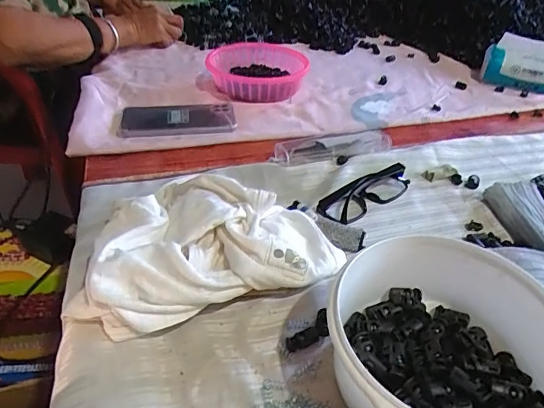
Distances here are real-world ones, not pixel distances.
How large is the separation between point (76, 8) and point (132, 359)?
1.937 feet

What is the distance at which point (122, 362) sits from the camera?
1.061 ft

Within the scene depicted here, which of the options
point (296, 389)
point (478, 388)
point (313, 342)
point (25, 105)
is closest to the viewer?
point (478, 388)

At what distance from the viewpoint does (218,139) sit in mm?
627

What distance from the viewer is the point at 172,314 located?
0.340 meters

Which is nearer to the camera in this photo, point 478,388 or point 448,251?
point 478,388

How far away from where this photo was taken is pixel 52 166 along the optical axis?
730mm

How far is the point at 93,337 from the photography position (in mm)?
341

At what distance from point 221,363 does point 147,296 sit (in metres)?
0.078

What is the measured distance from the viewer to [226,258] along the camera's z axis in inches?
14.73

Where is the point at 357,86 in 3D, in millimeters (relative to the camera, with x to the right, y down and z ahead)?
(166, -227, 818)

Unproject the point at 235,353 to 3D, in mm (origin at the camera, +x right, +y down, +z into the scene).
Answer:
(-29, 120, 341)

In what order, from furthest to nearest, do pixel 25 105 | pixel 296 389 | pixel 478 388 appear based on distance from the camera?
pixel 25 105 → pixel 296 389 → pixel 478 388

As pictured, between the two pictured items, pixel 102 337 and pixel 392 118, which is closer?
pixel 102 337

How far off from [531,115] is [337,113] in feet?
1.121

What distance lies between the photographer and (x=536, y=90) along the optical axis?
30.90 inches

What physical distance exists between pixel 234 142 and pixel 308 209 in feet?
0.694

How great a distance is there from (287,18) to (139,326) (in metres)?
0.952

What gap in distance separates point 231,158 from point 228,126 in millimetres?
61

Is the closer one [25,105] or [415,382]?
[415,382]

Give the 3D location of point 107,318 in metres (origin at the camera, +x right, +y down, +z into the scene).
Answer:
(-0.128, 0.090, 0.337)

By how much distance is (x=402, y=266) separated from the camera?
1.170 feet

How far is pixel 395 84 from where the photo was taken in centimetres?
82.3
